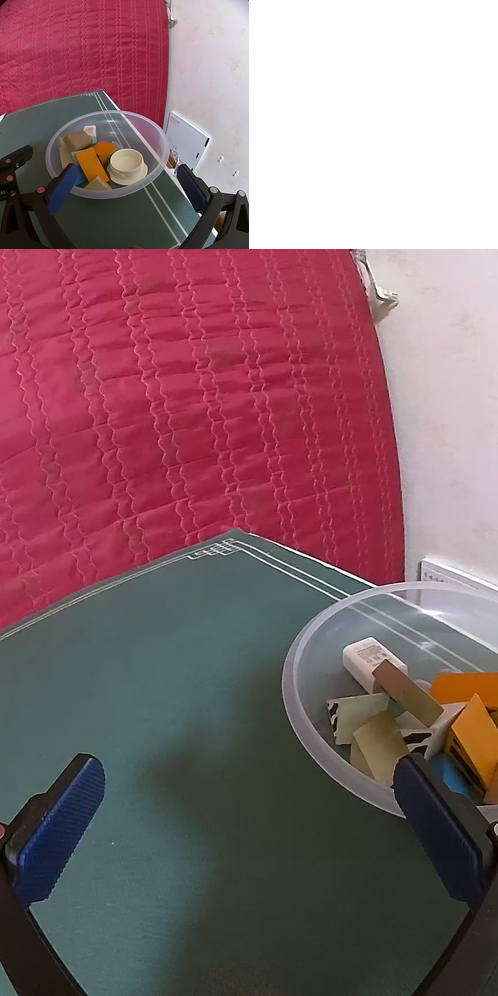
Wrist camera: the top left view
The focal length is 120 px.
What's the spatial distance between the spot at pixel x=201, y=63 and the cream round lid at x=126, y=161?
0.698 m
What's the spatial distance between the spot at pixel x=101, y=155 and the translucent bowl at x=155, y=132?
0.125 m
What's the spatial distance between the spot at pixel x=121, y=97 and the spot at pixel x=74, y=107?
0.367 m
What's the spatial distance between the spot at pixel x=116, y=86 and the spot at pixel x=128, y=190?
0.657 m
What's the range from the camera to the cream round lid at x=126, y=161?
0.176 m
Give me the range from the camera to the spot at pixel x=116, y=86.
0.699 m
